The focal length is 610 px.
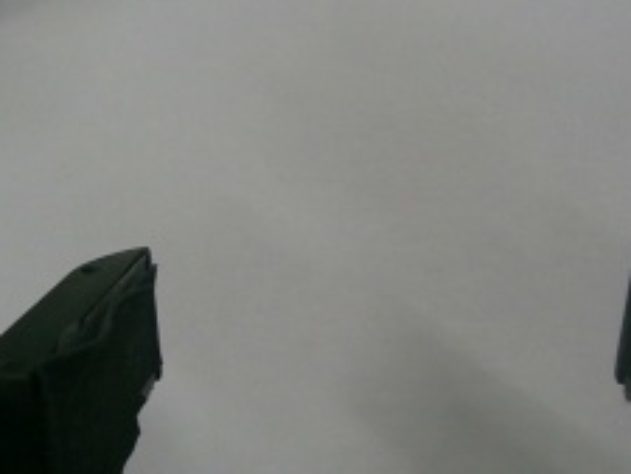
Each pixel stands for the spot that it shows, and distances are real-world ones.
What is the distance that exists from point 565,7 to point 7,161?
7.04 inches

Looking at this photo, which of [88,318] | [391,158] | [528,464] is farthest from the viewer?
[391,158]

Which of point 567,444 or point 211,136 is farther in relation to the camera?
point 211,136

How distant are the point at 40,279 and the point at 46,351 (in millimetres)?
109

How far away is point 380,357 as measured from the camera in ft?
0.499

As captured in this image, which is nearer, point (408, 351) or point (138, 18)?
point (408, 351)

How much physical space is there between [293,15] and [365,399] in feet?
0.409

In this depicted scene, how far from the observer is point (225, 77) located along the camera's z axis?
0.191 metres

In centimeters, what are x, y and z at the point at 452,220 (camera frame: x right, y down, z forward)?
(3.8, -0.5, 16.6)

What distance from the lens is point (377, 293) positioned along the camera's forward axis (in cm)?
15.9

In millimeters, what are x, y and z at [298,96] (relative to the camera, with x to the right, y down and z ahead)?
(-5, -42, 186)

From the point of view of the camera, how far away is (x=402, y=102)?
0.183 metres

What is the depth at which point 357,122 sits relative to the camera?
181 millimetres

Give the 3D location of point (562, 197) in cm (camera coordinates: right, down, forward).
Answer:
(6.8, -1.1, 16.6)

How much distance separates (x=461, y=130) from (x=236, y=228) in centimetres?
7.1

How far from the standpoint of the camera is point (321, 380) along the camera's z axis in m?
0.151

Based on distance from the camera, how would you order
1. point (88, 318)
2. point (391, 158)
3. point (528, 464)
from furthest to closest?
point (391, 158)
point (528, 464)
point (88, 318)

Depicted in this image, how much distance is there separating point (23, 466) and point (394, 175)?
127mm

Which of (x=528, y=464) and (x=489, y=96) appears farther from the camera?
(x=489, y=96)

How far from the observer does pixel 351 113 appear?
7.18 inches

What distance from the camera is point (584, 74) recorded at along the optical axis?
0.182 metres

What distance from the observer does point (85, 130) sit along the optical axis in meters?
0.186

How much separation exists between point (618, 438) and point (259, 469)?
0.085m
